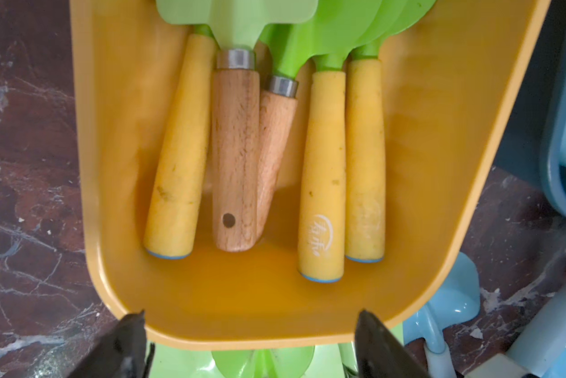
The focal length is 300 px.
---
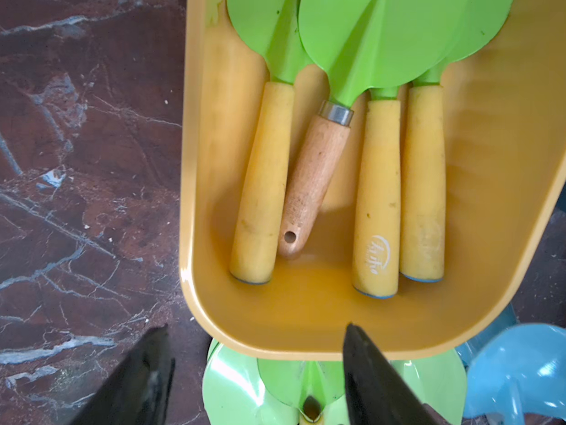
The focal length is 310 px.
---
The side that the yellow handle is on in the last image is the right.
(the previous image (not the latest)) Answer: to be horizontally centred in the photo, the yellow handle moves right.
